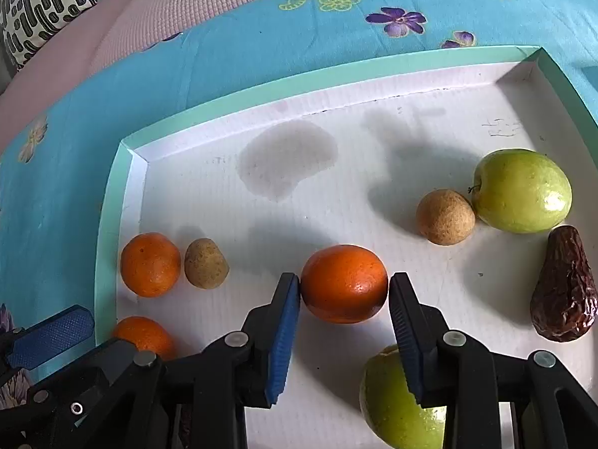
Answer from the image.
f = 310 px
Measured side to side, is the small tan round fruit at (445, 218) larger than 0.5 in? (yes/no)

Yes

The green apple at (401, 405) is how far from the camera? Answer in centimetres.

8.8 cm

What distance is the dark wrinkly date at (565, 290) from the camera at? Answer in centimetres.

9.8 cm

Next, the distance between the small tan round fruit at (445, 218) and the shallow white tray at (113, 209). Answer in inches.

7.5 in

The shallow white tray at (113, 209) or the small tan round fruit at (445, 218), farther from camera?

The shallow white tray

